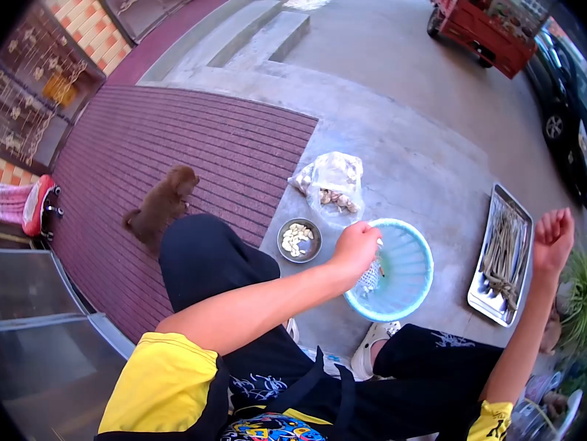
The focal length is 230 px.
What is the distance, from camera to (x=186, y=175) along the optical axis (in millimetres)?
640

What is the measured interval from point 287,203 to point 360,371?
59.8 centimetres

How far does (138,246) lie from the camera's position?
75.3cm

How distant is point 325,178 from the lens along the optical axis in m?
0.678

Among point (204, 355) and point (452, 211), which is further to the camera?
point (452, 211)

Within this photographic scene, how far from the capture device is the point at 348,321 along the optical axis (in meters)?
0.680

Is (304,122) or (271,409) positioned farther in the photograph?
(304,122)

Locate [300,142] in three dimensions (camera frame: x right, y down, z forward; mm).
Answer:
(28, -302, 840)

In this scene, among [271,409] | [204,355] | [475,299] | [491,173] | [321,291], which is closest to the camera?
[204,355]

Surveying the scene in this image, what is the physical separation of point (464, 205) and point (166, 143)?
4.412ft

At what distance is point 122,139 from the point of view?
93.3 cm

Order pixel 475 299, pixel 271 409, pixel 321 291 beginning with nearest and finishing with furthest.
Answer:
pixel 321 291 → pixel 271 409 → pixel 475 299

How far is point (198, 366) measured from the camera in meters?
0.171

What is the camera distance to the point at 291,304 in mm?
249

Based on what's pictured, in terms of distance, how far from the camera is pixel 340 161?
74.4 centimetres

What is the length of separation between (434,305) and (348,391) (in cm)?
52.9

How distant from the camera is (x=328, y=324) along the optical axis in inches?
26.71

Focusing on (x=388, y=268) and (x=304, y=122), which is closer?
(x=388, y=268)

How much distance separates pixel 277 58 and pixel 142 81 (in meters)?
1.048

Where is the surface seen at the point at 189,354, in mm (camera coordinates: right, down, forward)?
(-106, 134, 181)

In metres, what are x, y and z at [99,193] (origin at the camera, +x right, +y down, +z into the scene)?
(-1.010, -0.147, 0.849)

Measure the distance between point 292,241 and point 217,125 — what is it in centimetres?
60.4

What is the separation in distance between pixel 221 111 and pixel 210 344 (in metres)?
0.972
